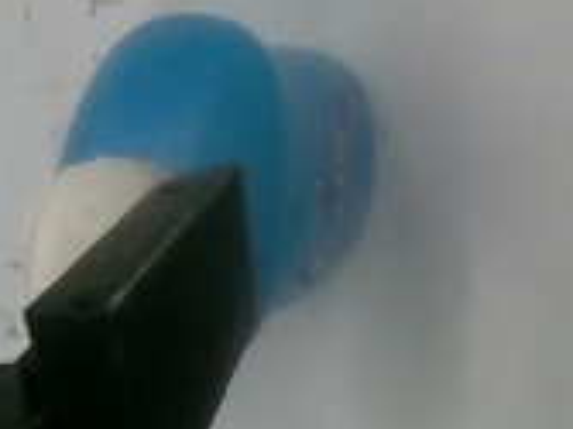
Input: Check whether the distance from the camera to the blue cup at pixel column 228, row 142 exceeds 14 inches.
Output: no
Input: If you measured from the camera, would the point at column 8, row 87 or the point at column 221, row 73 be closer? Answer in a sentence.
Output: The point at column 221, row 73 is closer.
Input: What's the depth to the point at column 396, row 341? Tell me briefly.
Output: Depth: 12.9 inches.
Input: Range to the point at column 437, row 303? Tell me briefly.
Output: Estimated at 12.7 inches.
